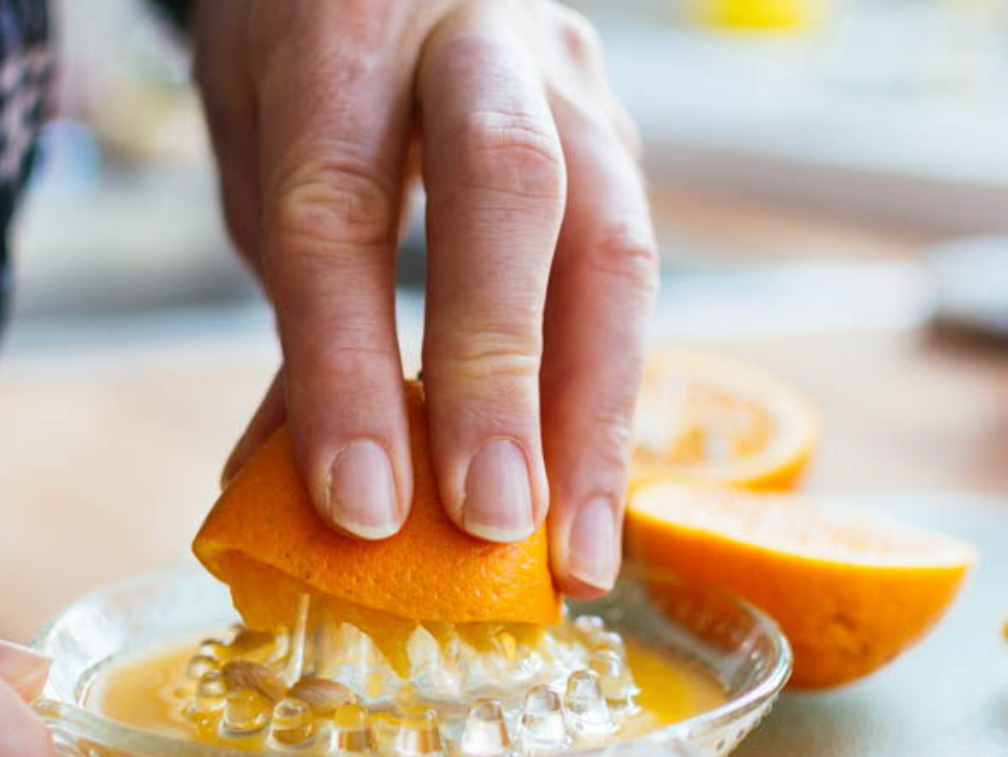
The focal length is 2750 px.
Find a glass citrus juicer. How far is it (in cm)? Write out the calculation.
Pixel: (399, 695)
Edge pixels: (49, 680), (761, 711)
Size in the image = √((761 − 49)² + (711 − 680)²) = 713 px
Physical size ≈ 13.7 cm
Depth = focal length × physical size / size in the image = 2750 × 13.7 / 713 = 52.8 cm
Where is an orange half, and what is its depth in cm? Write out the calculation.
Pixel: (365, 570)
Edge pixels: (203, 525), (554, 587)
Size in the image = √((554 − 203)² + (587 − 525)²) = 356 px
Physical size ≈ 6.9 cm
Depth = focal length × physical size / size in the image = 2750 × 6.9 / 356 = 53.3 cm
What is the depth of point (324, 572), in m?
0.53
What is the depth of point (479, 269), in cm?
54.6
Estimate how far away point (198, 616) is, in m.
0.59
